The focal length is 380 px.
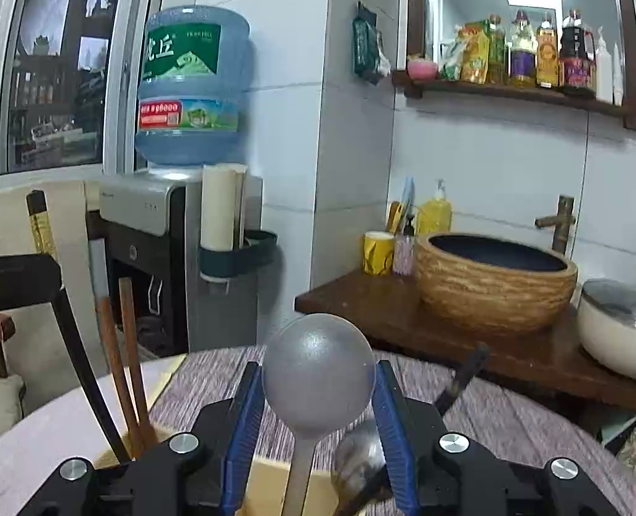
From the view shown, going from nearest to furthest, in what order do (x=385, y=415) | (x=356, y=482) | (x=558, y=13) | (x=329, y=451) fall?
(x=385, y=415) → (x=356, y=482) → (x=329, y=451) → (x=558, y=13)

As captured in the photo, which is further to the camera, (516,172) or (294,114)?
(516,172)

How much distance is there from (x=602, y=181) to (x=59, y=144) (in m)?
1.458

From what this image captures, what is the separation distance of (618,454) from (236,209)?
91.4 centimetres

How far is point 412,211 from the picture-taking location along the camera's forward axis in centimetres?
111.9

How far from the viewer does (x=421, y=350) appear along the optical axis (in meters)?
0.687

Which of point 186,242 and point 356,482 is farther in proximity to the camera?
point 186,242

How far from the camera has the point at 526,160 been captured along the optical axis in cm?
91.7

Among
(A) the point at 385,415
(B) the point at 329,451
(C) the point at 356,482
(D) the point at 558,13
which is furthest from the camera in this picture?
(D) the point at 558,13

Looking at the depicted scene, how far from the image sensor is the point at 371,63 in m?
0.837

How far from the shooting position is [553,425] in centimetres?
41.2

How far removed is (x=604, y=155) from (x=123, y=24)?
4.487 feet

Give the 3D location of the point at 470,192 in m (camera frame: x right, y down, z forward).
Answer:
(0.439, -0.194, 1.027)

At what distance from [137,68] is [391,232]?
2.928 feet

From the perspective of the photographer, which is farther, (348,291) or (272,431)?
(348,291)

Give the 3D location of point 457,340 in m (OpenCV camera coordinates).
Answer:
(0.261, 0.153, 0.667)

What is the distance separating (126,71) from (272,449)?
1017 mm

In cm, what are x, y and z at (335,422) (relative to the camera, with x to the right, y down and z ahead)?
(0.6, 5.2, 11.2)

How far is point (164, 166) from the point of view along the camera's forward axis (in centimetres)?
81.8

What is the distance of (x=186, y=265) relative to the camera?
2.526ft

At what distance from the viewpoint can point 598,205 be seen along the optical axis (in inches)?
32.40

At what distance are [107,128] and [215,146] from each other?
1.178 ft

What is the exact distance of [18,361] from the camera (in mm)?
714
